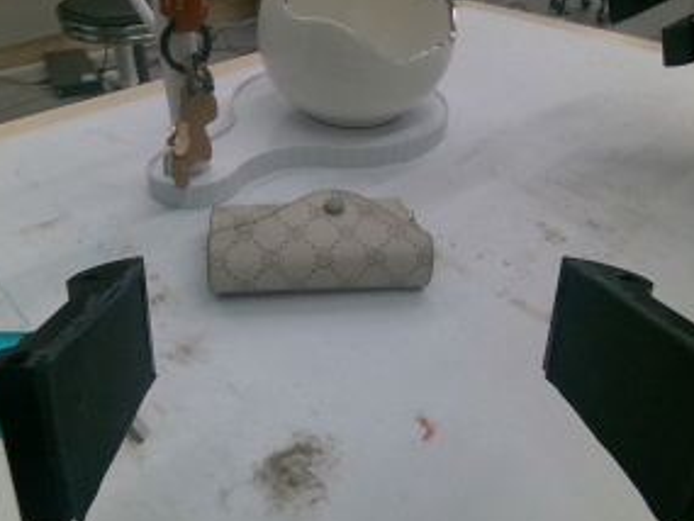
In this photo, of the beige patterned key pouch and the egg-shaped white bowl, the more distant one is the egg-shaped white bowl.
